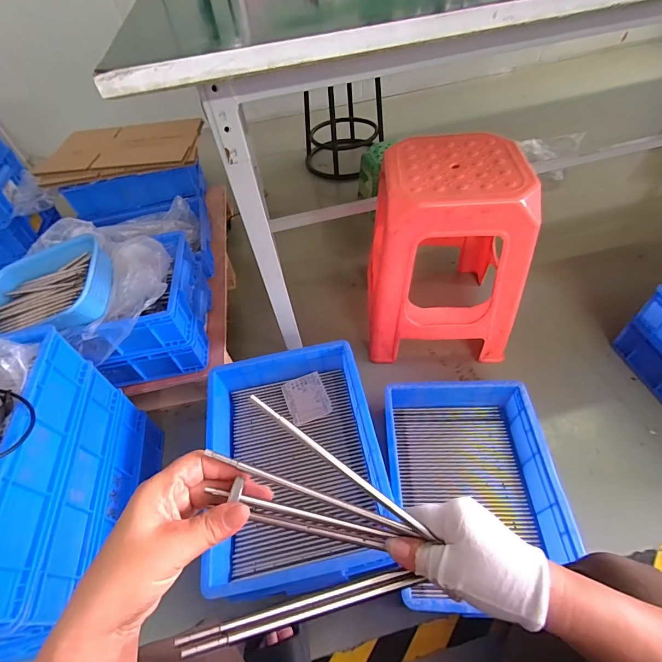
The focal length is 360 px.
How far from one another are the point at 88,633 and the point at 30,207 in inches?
49.63

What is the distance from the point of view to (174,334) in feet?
2.524

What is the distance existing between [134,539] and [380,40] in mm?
492

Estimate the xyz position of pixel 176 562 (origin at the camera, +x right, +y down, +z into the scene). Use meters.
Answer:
(-0.104, 0.156, 0.241)

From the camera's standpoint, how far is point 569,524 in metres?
0.617

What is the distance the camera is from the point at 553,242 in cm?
115.3

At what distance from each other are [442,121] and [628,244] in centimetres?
140.9

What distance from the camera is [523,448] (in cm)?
75.1

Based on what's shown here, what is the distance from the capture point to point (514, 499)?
71.1cm

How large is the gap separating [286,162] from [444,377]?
124.5 centimetres

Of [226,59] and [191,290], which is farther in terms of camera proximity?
[191,290]

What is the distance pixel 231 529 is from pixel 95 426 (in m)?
0.529

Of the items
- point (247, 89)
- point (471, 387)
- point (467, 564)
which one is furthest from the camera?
point (471, 387)

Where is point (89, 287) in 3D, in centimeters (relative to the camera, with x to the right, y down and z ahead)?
(-46.5, -8.4, 69.2)

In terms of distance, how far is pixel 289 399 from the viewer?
781 millimetres

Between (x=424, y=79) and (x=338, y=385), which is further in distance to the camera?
(x=424, y=79)

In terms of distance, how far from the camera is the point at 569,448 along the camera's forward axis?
80.1cm

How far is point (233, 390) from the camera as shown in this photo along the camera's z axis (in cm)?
81.5

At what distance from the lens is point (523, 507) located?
2.305ft

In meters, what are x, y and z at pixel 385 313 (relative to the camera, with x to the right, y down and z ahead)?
(0.129, -0.040, 0.839)

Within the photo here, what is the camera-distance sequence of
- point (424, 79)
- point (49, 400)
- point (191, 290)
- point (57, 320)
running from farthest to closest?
point (424, 79), point (191, 290), point (57, 320), point (49, 400)

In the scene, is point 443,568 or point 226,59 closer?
point 443,568

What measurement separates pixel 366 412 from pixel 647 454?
60.8 cm
